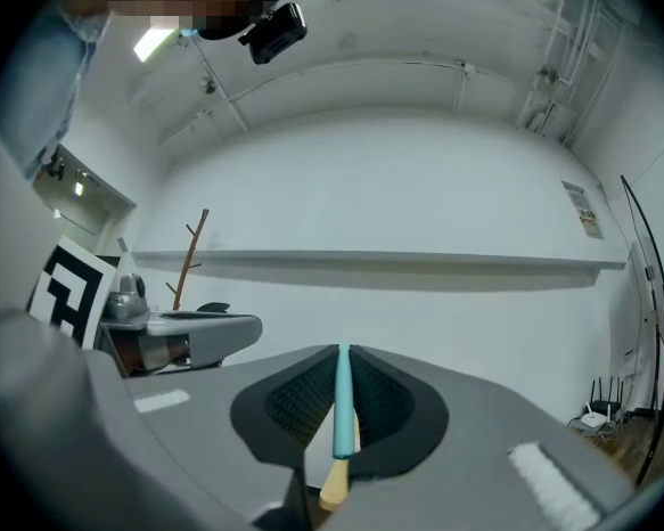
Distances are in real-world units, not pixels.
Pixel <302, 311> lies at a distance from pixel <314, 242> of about 372 millimetres.
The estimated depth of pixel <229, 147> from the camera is 1605 millimetres.
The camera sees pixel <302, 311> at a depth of 898 millimetres.
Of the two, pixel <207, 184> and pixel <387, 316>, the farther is pixel <207, 184>.
